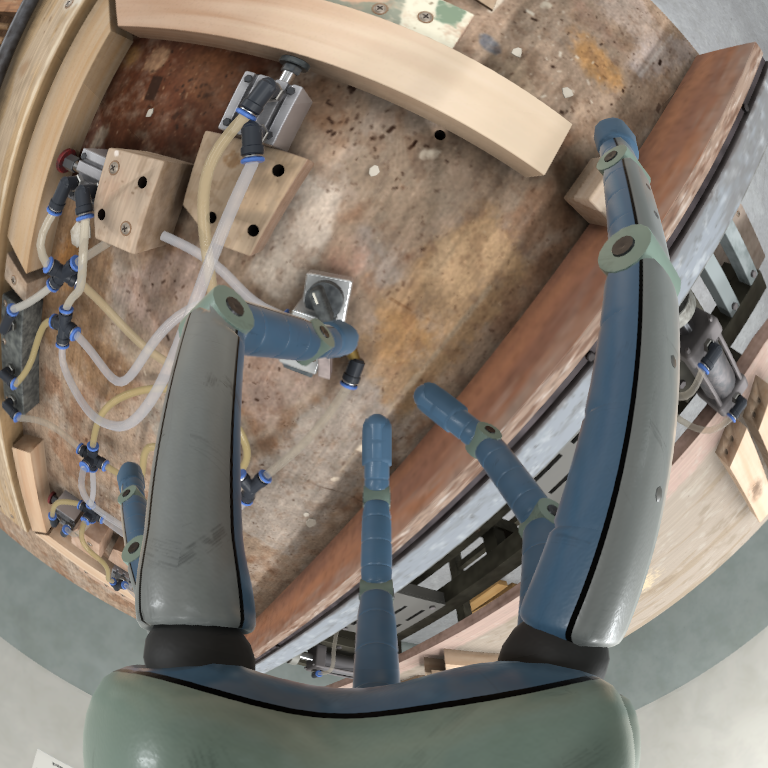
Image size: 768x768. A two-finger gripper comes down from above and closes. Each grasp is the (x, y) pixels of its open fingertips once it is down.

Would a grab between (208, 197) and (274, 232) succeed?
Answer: No

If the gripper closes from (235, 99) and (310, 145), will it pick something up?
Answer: Yes

